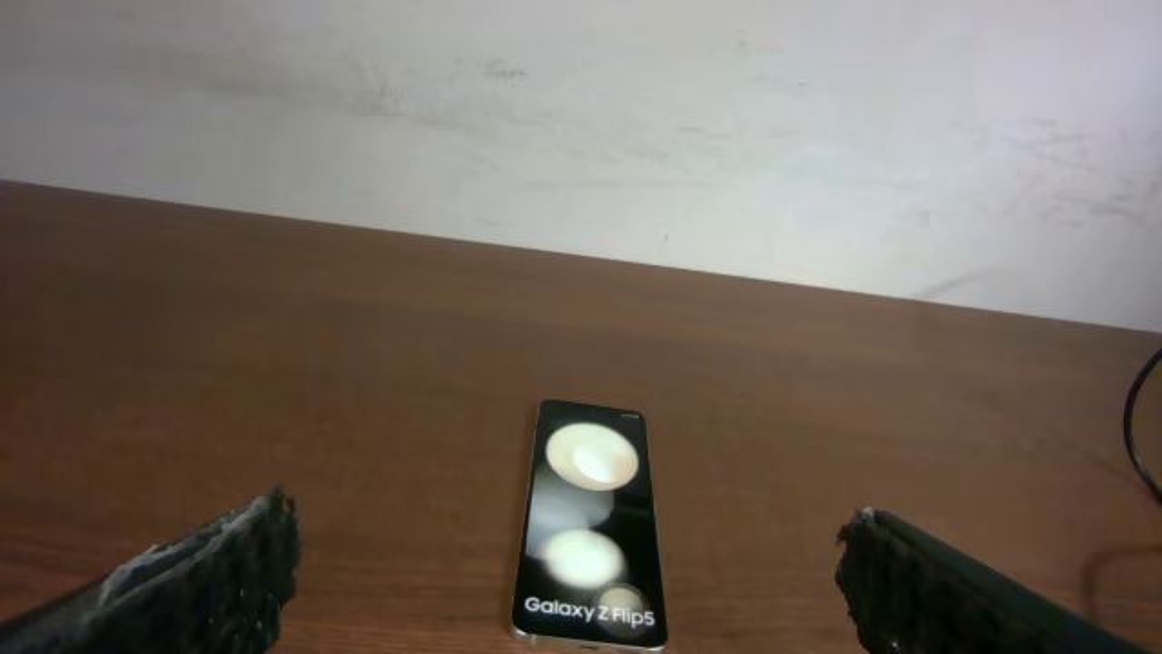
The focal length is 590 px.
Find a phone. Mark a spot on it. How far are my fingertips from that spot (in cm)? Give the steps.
Where the fingertips would meet: pixel (576, 537), depth ≈ 9.5 cm
Phone: pixel (587, 602), depth ≈ 27.4 cm
Forward = object depth - fingertip depth = 27.4 - 9.5 = 17.9 cm
Right of the fingertips ≈ 0.3 cm
Down from the fingertips ≈ 9.4 cm
Straight-line distance = sqrt(forward^2 + right^2 + down^2) = sqrt(17.9^2 + 0.3^2 + 9.4^2) = 20.2 cm
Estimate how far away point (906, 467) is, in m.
0.403
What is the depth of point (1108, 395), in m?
0.547
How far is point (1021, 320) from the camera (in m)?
0.668
